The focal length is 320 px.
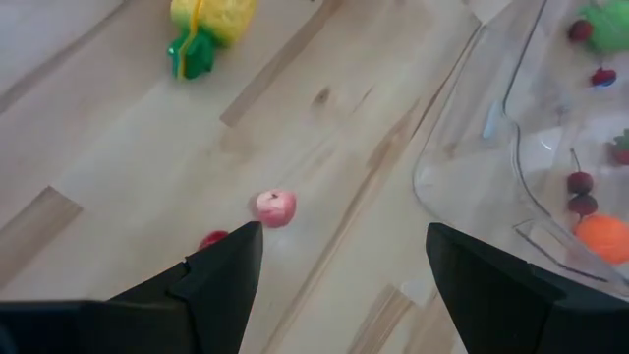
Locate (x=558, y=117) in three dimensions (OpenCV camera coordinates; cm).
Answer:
(27.8, -7.2, 36.2)

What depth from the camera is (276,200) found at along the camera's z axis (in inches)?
8.28

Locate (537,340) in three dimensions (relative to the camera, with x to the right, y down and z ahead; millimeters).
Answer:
(42, 31, 61)

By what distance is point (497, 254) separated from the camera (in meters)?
0.080

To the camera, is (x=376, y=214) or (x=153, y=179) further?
(x=376, y=214)

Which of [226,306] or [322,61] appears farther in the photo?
[322,61]

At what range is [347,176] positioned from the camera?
0.253 m

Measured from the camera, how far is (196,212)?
209 millimetres

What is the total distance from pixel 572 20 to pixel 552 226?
269 mm

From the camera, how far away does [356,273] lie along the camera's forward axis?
245 mm

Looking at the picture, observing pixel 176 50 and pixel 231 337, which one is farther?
pixel 176 50

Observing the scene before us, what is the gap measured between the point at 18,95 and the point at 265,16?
0.166 m

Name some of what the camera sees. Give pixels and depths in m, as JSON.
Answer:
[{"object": "small pink fruit", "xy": [277, 206], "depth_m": 0.209}, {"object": "yellow fruit", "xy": [212, 20], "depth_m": 0.192}]

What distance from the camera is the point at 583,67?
39.3 centimetres

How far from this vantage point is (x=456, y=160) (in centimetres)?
29.7

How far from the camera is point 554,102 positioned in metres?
0.363

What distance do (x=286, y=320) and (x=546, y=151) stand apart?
0.328 m

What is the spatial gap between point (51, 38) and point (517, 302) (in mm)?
263
